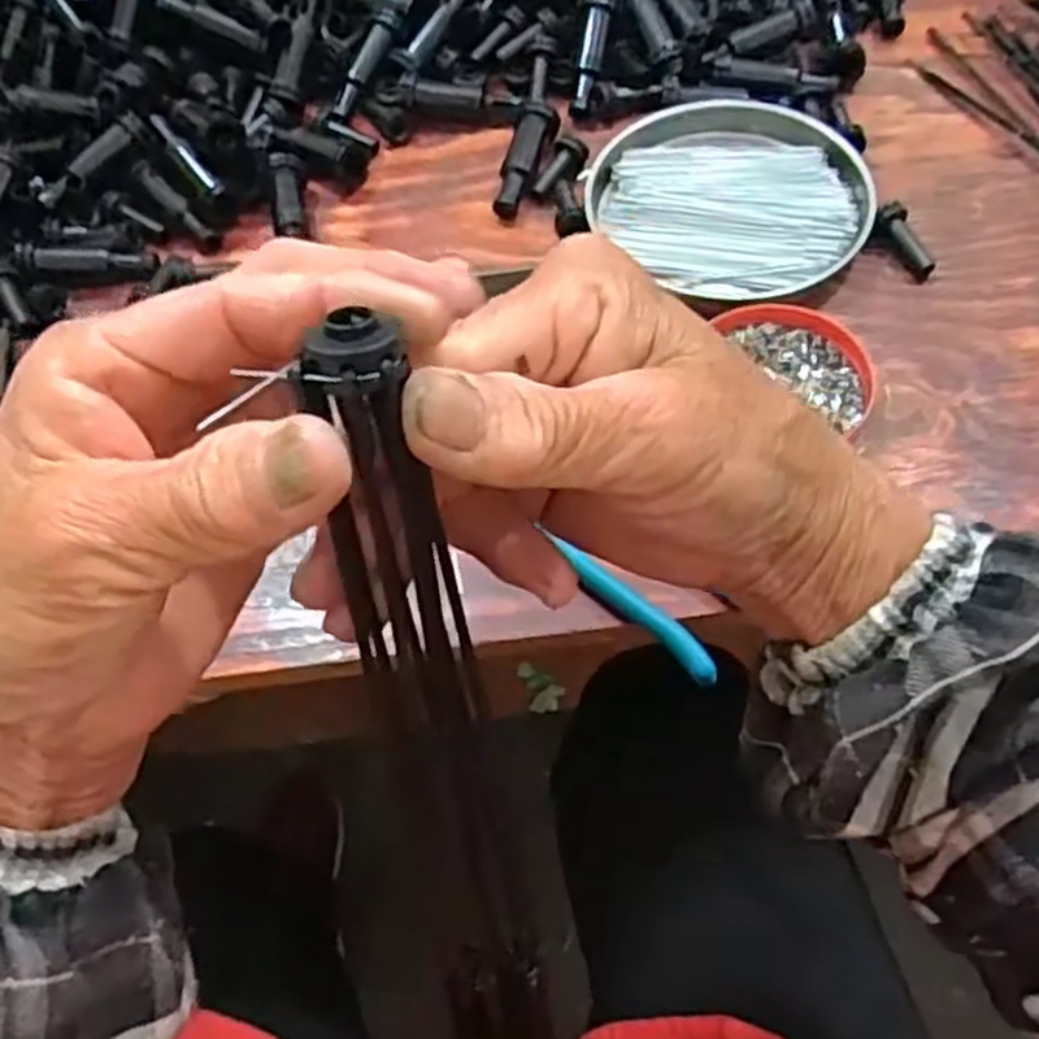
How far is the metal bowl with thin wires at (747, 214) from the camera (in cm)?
48.9
